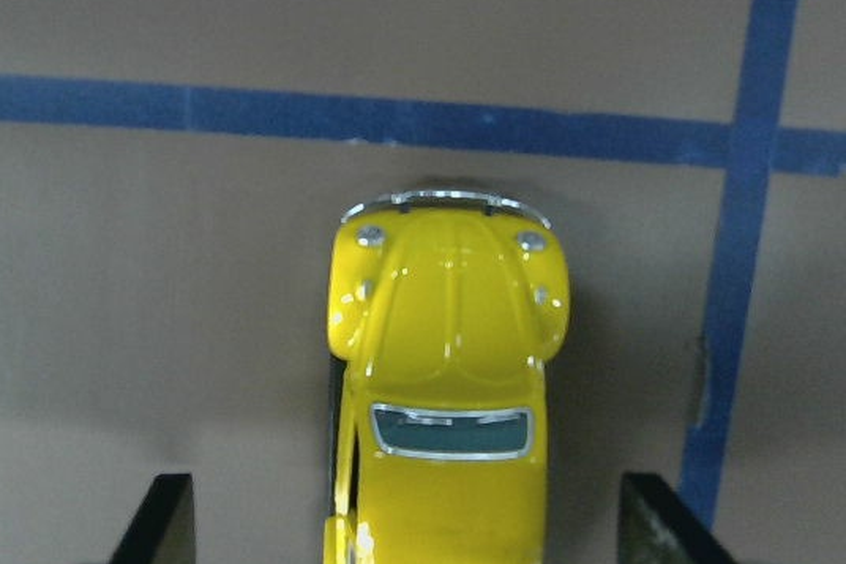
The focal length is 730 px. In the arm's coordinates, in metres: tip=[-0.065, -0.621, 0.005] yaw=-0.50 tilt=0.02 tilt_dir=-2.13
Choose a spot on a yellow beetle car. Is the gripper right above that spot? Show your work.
Yellow beetle car: at (444, 403)
Spot straight below the gripper: (401, 494)
Error right in the picture ≈ 0.006 m
Error up in the picture ≈ 0.028 m
Picture right, in the arm's axes = (cos(yaw), sin(yaw)) = (cos(-0.50), sin(-0.50)) = (0.878, -0.479)
Picture up, in the arm's axes = (-sin(yaw), cos(yaw)) = (0.479, 0.878)
Move = error right × picture right + error up × picture up = 0.006 × (0.878, -0.479) + 0.028 × (0.479, 0.878) = (0.019, 0.022) m
New position = tip + move = (-0.065, -0.621) + (0.019, 0.022) = (-0.046, -0.599) m
Distance to move = √(0.019² + 0.022²) = 0.029 m
Lined up (within 0.02 m)? 0.029 ≥ 0.02, so no
